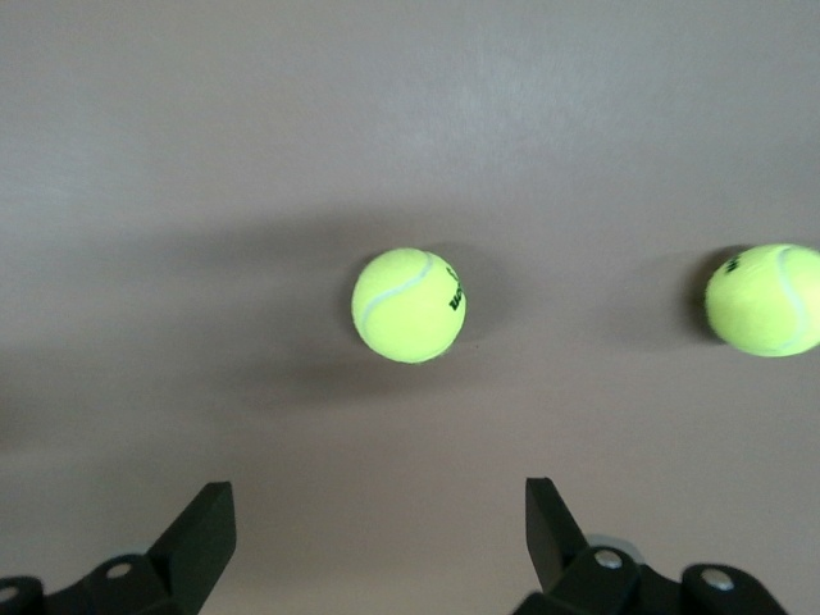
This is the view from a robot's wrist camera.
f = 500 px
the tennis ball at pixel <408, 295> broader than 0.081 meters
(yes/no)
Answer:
no
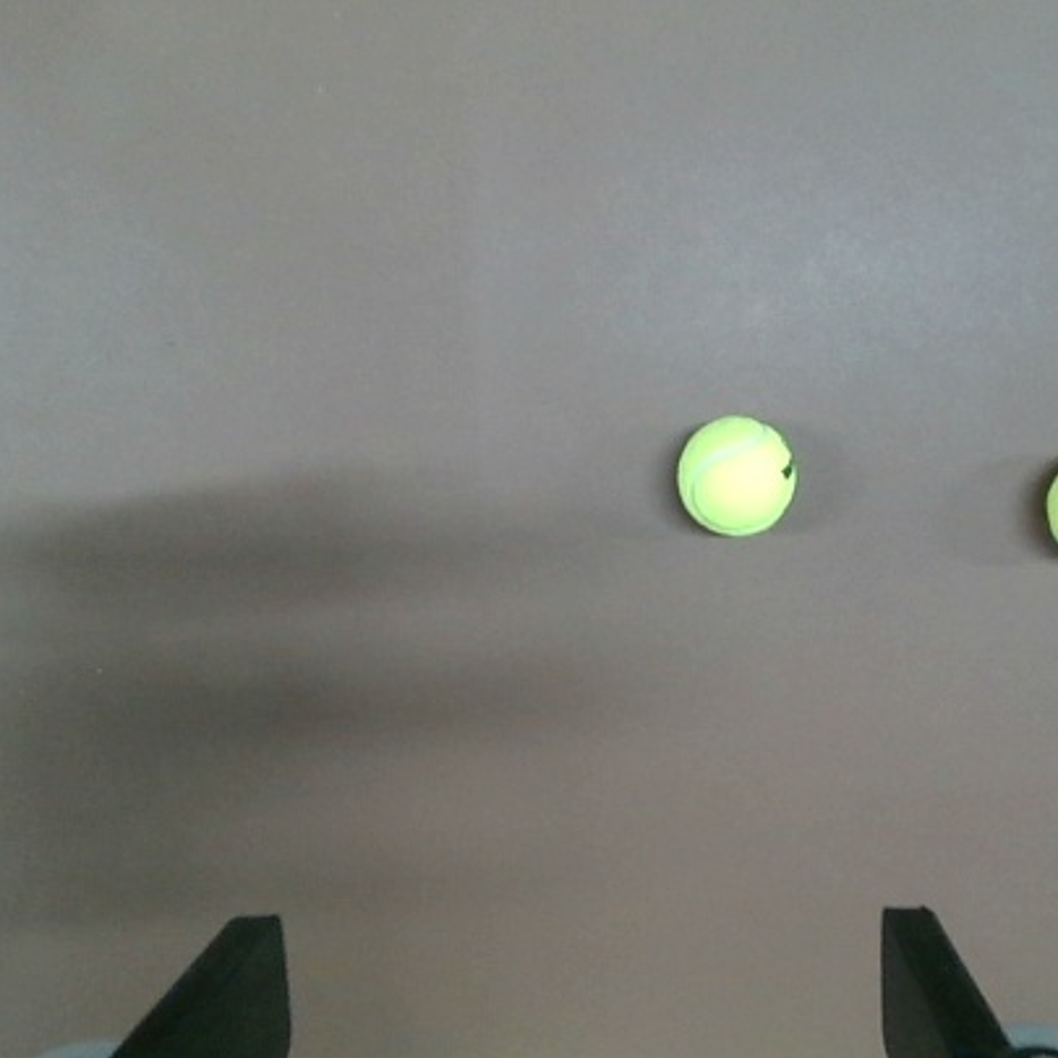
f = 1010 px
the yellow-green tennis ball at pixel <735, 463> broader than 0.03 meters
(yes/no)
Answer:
yes
